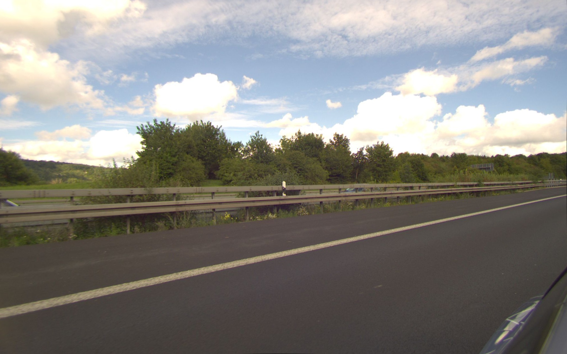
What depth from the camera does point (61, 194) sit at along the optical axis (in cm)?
722

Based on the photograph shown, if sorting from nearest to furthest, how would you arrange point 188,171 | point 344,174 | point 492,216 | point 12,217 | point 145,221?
point 12,217
point 145,221
point 492,216
point 188,171
point 344,174

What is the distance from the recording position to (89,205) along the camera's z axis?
24.3 feet

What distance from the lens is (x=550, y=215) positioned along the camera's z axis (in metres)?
11.1

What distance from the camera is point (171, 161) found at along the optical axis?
31071 mm

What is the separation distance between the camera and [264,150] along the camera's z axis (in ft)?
131

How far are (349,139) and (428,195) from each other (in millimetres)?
31596

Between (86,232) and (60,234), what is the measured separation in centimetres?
57

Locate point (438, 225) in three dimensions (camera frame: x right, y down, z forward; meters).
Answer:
(4.73, 1.49, 8.71)

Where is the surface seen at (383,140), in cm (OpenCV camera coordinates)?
(1926, -593, 5435)

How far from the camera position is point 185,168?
3228 cm

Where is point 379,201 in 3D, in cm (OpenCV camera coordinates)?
(507, 139, 1497)

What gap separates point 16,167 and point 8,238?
6748 centimetres

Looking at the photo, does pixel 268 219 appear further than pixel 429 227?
Yes

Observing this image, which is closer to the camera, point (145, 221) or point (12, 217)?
point (12, 217)

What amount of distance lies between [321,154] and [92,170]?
129 ft

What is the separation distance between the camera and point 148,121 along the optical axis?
109 ft

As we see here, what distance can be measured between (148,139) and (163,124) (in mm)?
2260

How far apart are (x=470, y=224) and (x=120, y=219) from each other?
10.4 m

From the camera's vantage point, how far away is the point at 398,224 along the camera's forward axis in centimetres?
902

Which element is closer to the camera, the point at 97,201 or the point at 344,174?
the point at 97,201

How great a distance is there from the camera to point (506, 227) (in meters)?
8.55

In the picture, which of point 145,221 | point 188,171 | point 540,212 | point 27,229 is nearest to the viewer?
point 27,229
